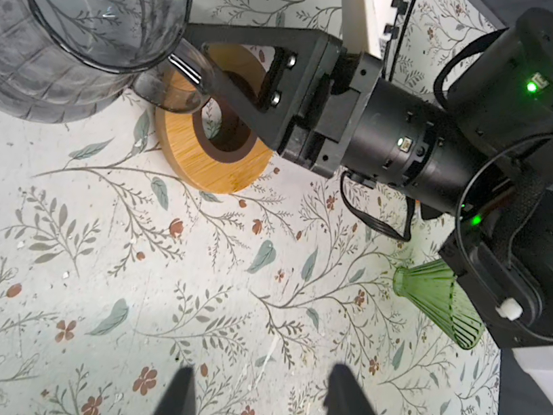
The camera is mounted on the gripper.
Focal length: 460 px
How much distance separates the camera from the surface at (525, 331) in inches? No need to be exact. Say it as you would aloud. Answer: eleven inches
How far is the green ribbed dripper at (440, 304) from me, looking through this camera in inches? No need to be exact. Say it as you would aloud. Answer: nineteen inches
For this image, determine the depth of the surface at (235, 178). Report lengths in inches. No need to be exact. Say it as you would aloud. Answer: thirteen inches
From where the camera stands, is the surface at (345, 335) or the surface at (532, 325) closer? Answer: the surface at (532, 325)
